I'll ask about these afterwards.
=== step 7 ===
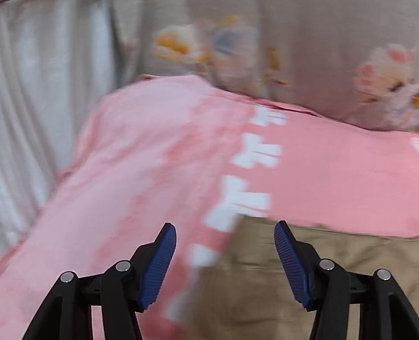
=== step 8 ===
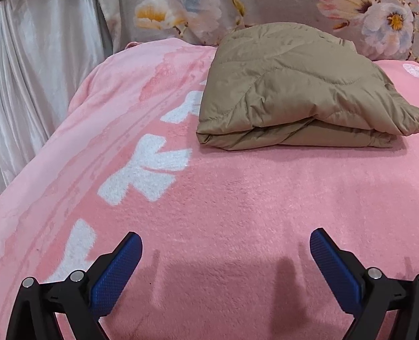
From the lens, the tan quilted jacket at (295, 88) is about 166 millimeters away.
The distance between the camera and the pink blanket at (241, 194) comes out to 178 millimeters.
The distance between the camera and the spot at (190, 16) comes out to 512 millimeters.
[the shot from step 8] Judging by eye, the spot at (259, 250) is 137 millimeters from the camera.
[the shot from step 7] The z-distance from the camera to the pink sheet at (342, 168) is 388 millimeters.
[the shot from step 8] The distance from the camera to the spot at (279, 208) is 159 millimeters.
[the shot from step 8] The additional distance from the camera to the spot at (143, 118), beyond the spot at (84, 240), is 176 millimeters.
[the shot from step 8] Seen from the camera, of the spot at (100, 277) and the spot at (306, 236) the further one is the spot at (306, 236).
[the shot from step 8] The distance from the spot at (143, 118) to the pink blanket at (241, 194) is 249 millimeters.
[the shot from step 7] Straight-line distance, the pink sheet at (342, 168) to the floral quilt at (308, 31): 334 millimeters.
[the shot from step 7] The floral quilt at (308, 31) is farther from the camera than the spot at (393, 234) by 110 millimeters.
